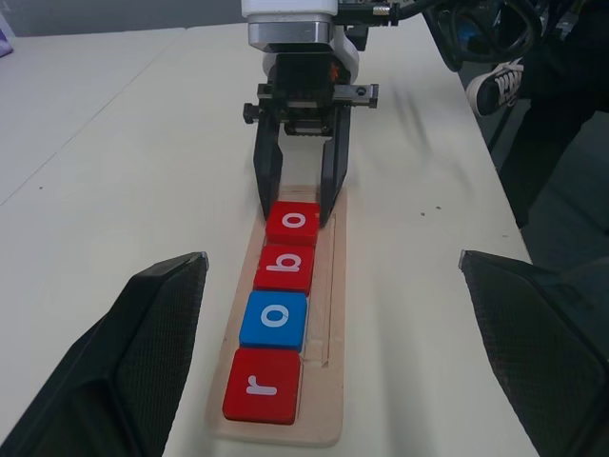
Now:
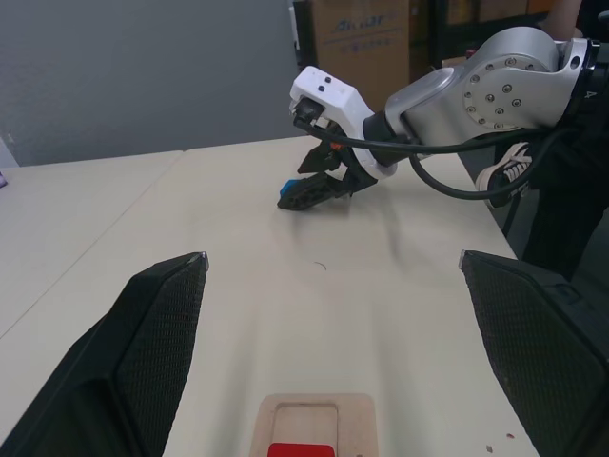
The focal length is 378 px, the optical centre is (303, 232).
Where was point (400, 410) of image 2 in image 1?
[372, 238]
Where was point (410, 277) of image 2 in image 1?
[392, 150]
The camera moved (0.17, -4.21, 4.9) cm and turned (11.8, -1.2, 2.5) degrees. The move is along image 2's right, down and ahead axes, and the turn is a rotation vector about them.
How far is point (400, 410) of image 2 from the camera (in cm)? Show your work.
In image 1: (372, 238)
Lens distortion: small
Without the rotation = (372, 238) rotated by (-11.8, 1.2, -2.5) degrees = (384, 314)
Shift in y = 314 - 410 = -96 px
Pixels from centre = 314 - 232 = 82 px
Depth = (focal length * move down - pixels from centre * move ahead) / shift = (378 * (-4.21) - 82 * 4.9) / (-96) = (-1591.38 - 401.8) / (-96) = -1993.18 / (-96) = 20.8 cm
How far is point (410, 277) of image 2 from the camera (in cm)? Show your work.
In image 1: (392, 150)
Lens distortion: small
Without the rotation = (392, 150) rotated by (-11.8, 1.2, -2.5) degrees = (396, 225)
Shift in y = 225 - 277 = -52 px
Pixels from centre = 225 - 232 = -7 px
Depth = (focal length * move down - pixels from centre * move ahead) / shift = (378 * (-4.21) - (-7) * 4.9) / (-52) = (-1591.38 - (-34.3)) / (-52) = -1557.08 / (-52) = 29.9 cm
